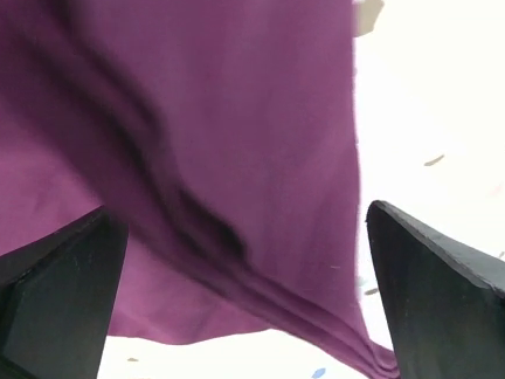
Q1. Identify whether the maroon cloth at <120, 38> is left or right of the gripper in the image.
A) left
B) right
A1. A) left

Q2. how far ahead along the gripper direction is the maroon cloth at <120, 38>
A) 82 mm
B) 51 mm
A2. B) 51 mm

